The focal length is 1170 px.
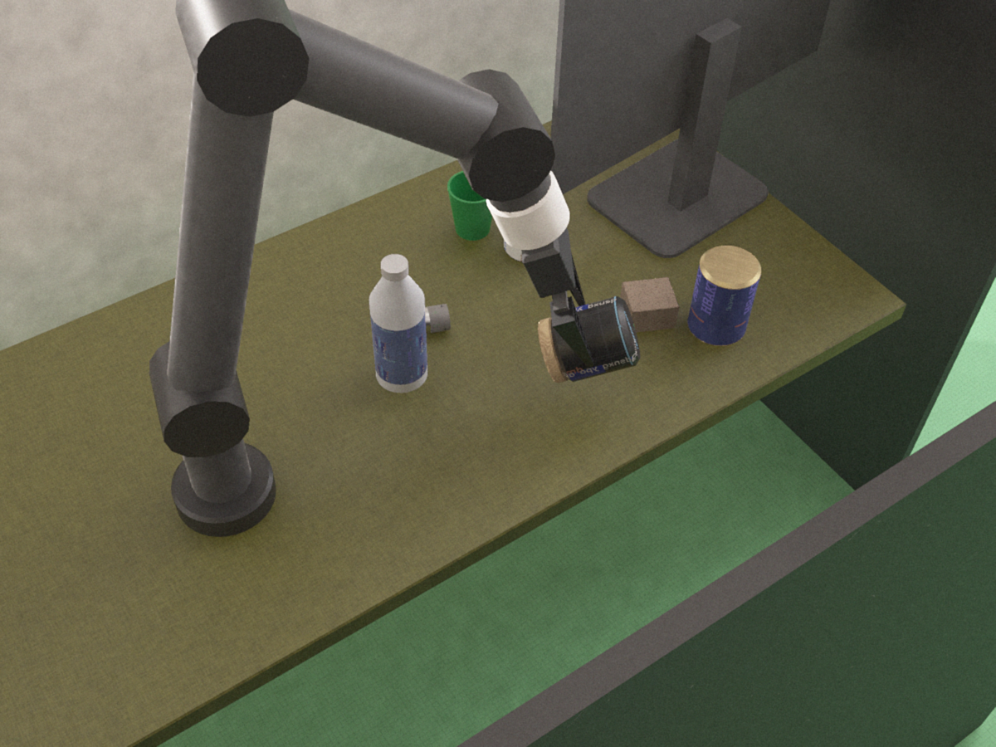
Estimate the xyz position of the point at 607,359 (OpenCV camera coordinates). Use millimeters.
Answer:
(120, -15, 1294)

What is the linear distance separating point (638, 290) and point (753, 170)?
22.47 inches

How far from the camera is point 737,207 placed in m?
1.628

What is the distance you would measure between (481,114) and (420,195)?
24.23 inches

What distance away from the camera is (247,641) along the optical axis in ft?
3.934

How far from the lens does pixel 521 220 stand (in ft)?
3.720

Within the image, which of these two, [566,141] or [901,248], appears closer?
[566,141]

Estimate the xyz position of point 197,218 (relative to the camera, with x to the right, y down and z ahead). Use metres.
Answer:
(-0.252, -0.130, 0.987)

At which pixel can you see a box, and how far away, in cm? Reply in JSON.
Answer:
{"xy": [651, 304], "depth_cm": 146.4}

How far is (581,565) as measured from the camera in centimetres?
197.1

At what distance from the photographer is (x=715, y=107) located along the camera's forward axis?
151.3cm

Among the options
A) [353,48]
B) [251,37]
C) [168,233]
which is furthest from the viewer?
[168,233]

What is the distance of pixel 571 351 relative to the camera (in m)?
1.293

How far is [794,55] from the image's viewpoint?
1.624 meters

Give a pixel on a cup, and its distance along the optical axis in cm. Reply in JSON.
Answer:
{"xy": [468, 209], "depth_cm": 153.7}

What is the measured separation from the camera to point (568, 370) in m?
1.305

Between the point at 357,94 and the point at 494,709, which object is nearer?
the point at 357,94

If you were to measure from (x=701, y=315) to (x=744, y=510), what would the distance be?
2.304 feet

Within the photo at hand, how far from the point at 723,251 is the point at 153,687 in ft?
2.661
